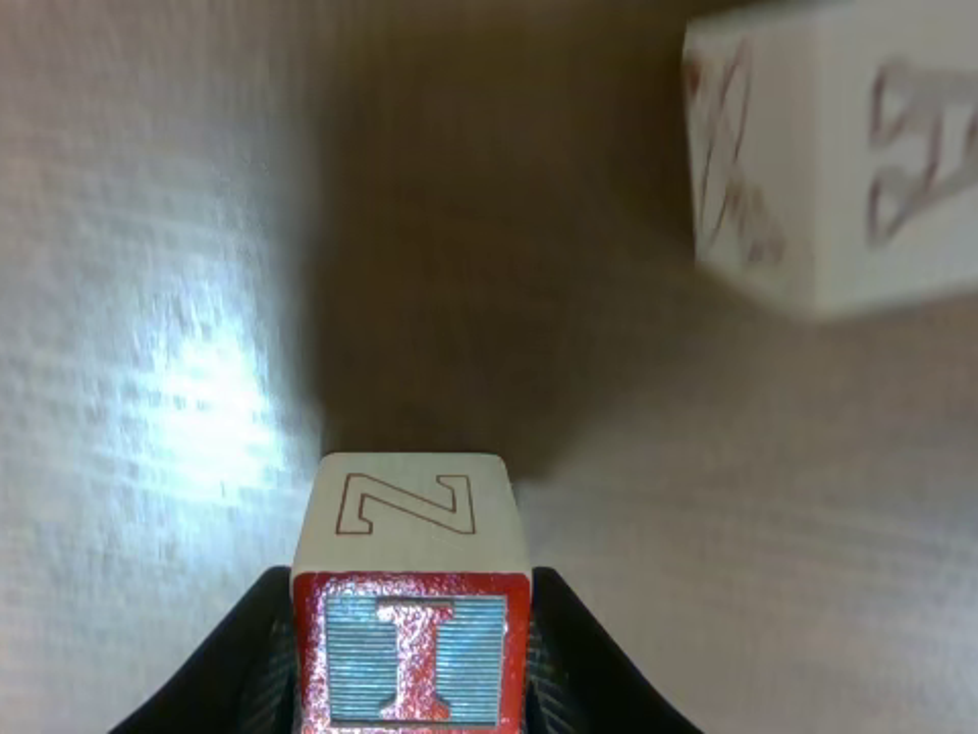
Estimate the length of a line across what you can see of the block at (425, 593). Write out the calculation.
Real span ≈ 2.9 cm
Edges: (292, 593), (528, 593)
Span in the image = 528 - 292 = 236 px
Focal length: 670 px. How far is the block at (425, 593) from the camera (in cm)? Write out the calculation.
Distance from the camera = focal length × real span / span in the image = 670 × 2.9 / 236 = 8.2 cm
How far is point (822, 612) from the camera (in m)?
0.12
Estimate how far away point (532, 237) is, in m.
0.10
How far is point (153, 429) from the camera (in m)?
0.11
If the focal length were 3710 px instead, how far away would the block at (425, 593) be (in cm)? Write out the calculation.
Distance from the camera = focal length × real span / span in the image = 3710 × 2.9 / 236 = 45.6 cm
